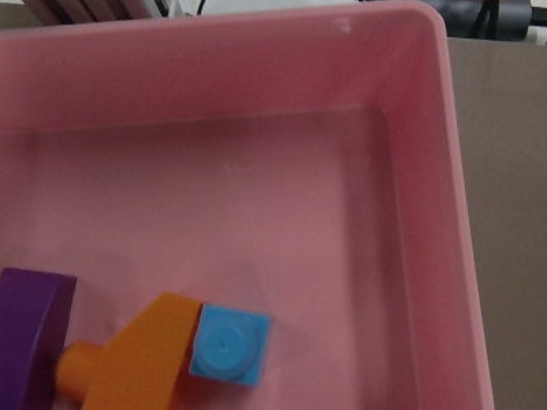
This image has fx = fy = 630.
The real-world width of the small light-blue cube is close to 0.031 metres.
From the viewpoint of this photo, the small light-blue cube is 0.278 metres away.
